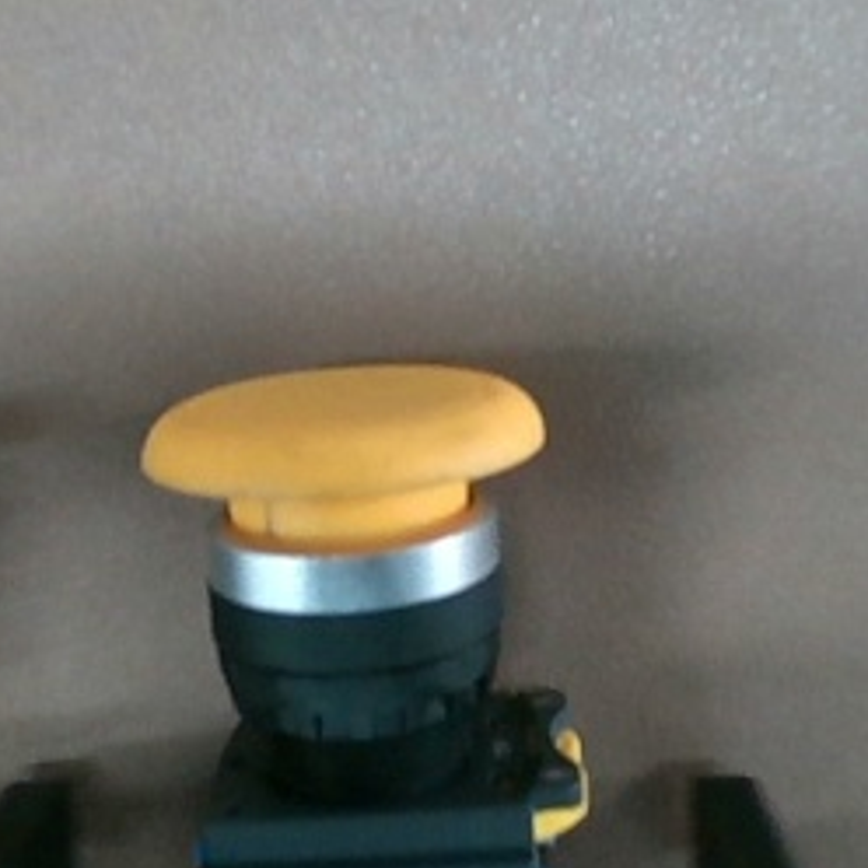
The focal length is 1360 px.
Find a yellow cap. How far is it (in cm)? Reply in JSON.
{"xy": [365, 453], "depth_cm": 13.0}
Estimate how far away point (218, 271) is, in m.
0.154
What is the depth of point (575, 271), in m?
0.154
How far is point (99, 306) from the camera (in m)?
0.154
